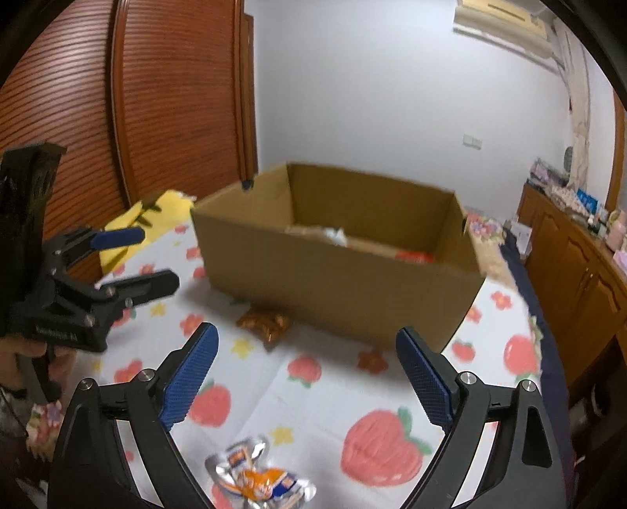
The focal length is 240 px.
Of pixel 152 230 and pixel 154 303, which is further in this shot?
pixel 152 230

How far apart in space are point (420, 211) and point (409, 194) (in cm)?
3.3

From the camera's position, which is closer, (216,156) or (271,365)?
(271,365)

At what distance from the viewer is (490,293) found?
29.8 centimetres

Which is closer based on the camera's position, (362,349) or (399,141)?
(362,349)

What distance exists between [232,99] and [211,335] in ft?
4.18

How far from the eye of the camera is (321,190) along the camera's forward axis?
413 mm

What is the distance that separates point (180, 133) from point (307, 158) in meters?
1.45

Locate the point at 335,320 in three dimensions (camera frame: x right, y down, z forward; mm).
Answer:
(29, 63, 242)

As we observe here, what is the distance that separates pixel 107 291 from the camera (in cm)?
10.9

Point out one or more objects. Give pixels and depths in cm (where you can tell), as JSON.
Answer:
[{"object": "brown-gold snack packet", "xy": [265, 323], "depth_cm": 24.9}, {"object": "silver-and-orange packet", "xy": [261, 480]}, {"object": "open cardboard box", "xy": [345, 282], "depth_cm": 20.5}, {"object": "wooden louvred wardrobe", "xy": [157, 98], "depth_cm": 61.1}]

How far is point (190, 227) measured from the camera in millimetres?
473

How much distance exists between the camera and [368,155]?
185.3 cm

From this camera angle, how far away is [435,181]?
1742 mm

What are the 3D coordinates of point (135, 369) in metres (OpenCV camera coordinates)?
(-0.193, 0.124, 0.200)

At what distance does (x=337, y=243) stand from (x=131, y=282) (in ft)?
0.50

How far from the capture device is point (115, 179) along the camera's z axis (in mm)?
610

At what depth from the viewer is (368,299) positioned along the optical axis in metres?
0.21
